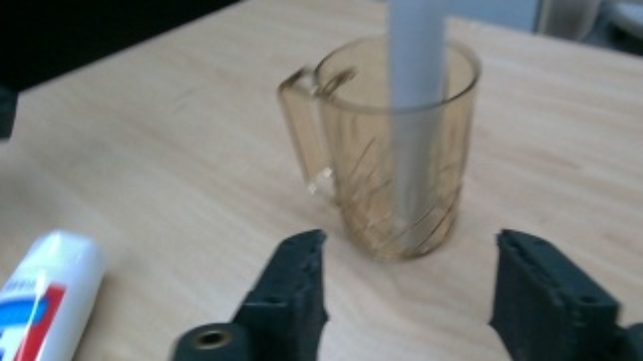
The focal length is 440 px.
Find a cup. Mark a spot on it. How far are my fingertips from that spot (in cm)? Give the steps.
Where the fingertips would meet: pixel (408, 260), depth ≈ 11.2 cm
Cup: pixel (382, 152), depth ≈ 20.0 cm
Ahead = object depth - fingertip depth = 20.0 - 11.2 = 8.8 cm
Right of the fingertips ≈ -0.5 cm
Down from the fingertips ≈ -4.4 cm
Total distance = √(ahead² + right² + down²) = √(8.8² + (-0.5)² + (-4.4)²) = 9.9 cm
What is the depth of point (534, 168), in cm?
30.2
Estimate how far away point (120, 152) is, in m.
0.348
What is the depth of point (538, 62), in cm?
40.6
